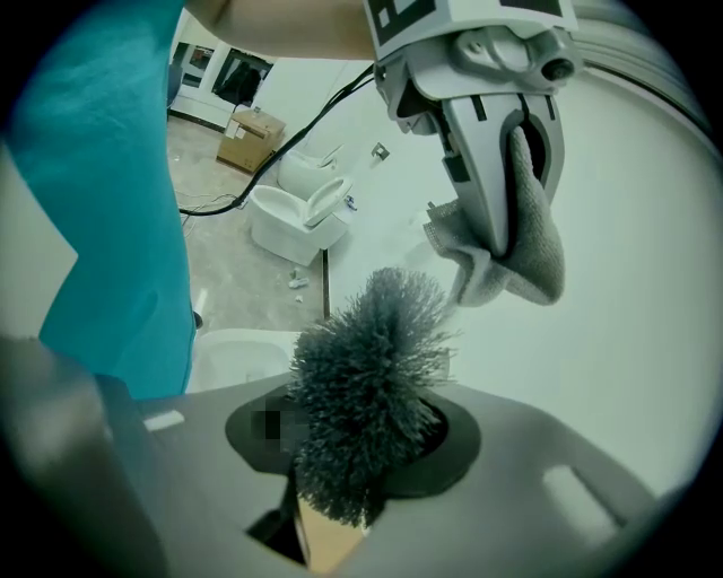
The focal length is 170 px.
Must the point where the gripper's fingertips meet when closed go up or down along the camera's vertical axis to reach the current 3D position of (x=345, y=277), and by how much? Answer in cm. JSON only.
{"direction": "up", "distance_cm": 10.4}

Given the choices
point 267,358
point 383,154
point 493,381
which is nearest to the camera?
point 493,381

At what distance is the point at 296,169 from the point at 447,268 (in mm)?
1855

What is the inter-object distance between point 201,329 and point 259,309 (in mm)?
385

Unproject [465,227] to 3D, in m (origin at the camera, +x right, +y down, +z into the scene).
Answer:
(0.082, -0.042, 0.112)

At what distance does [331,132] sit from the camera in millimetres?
1741

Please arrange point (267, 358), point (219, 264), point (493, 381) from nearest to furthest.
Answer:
point (493, 381), point (267, 358), point (219, 264)

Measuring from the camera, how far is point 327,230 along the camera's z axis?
1192mm

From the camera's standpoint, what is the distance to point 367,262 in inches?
45.63

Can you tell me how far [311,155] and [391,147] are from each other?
1.158 metres

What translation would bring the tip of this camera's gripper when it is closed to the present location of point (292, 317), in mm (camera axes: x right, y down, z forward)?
(-471, 199, 1086)

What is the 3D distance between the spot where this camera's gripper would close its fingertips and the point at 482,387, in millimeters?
646

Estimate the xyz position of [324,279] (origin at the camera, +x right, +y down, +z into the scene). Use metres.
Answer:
(-0.298, -0.039, 1.551)

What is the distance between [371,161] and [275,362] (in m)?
1.945

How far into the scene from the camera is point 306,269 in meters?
1.492

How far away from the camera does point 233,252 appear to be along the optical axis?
1096 mm

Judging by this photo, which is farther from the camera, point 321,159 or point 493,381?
point 321,159

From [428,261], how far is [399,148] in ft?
3.894

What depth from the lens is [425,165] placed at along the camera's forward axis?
96.2 centimetres

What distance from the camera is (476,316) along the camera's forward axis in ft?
1.824

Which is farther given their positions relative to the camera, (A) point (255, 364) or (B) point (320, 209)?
(B) point (320, 209)

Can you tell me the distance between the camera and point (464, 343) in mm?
559

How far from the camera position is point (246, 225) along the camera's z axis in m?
1.267

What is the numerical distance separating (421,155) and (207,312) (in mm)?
1761

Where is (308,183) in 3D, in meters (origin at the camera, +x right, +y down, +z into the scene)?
(-0.536, -1.120, 1.701)

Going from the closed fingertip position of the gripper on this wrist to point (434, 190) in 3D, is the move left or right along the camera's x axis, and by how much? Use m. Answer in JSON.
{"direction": "right", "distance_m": 0.453}

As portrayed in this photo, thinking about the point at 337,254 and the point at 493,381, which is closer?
the point at 493,381
